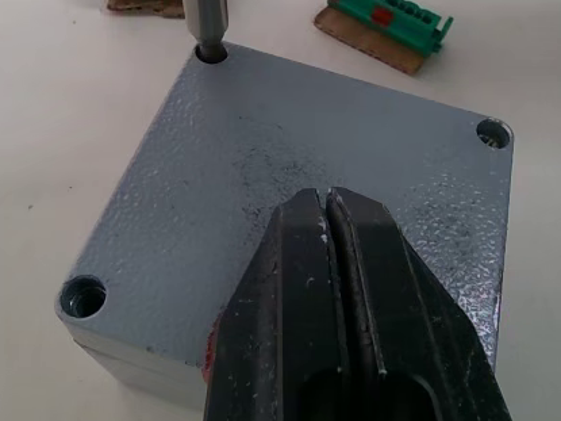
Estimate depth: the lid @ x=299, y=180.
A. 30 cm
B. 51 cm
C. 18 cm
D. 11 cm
D.
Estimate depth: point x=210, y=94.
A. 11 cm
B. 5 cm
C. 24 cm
A.
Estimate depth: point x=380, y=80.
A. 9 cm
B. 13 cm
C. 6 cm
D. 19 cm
D.
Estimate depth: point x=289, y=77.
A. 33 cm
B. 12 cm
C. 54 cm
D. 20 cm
B.
